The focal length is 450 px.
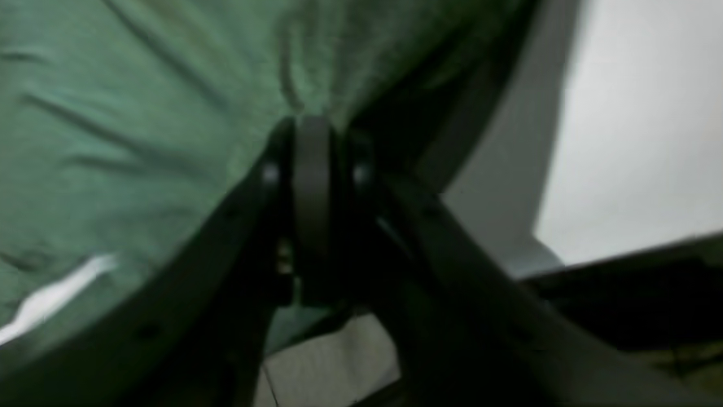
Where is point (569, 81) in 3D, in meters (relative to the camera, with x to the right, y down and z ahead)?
(0.070, -0.042, 0.150)

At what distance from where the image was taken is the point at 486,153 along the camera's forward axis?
156 millimetres

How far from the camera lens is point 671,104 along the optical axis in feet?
0.43

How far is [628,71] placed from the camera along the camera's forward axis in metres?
0.14

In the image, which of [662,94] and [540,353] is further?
[662,94]

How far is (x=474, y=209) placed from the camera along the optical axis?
158 mm

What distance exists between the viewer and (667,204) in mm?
133

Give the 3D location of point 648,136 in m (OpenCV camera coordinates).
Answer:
(0.087, -0.021, 0.136)

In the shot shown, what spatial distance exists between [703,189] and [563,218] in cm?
3.8

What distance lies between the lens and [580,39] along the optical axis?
148mm

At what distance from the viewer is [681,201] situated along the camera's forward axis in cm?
13.1

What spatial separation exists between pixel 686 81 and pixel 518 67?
0.05 meters

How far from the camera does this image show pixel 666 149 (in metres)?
0.13

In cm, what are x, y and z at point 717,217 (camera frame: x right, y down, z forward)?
(9.9, 0.4, 12.6)

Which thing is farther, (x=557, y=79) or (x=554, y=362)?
(x=557, y=79)

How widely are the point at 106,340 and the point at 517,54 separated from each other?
142 millimetres

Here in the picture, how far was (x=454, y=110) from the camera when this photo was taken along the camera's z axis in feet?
0.51

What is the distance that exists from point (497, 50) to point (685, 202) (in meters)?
0.07

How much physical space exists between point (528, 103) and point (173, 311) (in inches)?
5.11

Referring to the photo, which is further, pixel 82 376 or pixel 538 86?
pixel 538 86
